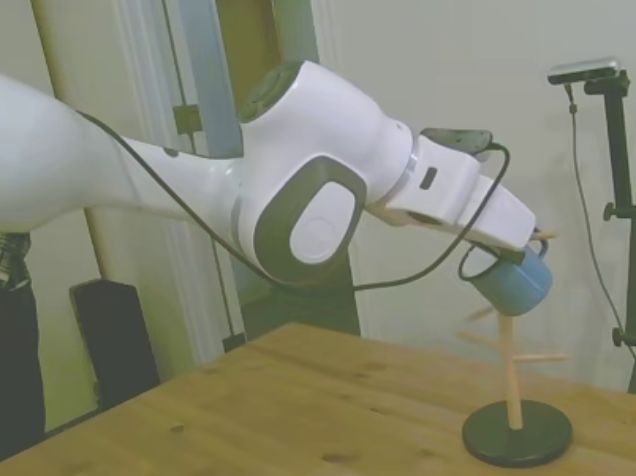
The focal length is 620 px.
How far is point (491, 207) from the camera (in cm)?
53.3
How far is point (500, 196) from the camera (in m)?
0.54
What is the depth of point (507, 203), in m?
0.54
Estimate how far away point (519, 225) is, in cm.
54.8
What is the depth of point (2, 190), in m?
0.38
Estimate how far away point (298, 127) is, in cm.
48.2
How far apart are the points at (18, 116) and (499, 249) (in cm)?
45.0
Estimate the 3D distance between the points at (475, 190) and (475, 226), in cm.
3.2
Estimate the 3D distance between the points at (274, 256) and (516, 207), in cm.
21.4
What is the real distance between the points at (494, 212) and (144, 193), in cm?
30.3
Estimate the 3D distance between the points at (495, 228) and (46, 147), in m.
0.34
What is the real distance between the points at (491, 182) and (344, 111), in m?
0.14
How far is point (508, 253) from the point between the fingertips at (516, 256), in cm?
3.0
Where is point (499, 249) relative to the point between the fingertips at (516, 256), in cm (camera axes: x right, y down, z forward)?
-2.7, -0.9, -4.1
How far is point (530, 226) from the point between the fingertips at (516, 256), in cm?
14.6
